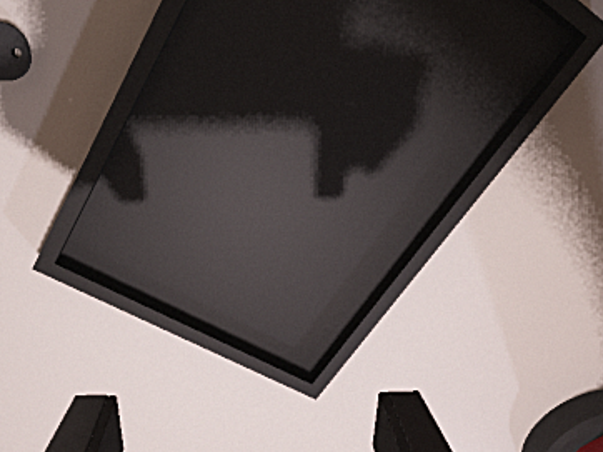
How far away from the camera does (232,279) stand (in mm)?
250

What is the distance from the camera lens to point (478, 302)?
0.912ft

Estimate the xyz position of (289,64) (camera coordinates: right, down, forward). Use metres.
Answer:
(-0.006, -0.069, 0.215)

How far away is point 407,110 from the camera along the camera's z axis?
23.0cm

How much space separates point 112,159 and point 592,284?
0.259 meters

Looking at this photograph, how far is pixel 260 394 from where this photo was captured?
11.19 inches

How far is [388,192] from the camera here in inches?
9.58

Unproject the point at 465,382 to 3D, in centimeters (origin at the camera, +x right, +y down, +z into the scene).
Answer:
(9.6, 9.3, 29.9)

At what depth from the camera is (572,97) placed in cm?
24.1

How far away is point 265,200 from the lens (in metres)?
0.237

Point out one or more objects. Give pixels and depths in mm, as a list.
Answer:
- tray (312, 130): 227 mm

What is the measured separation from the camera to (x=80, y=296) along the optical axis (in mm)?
246
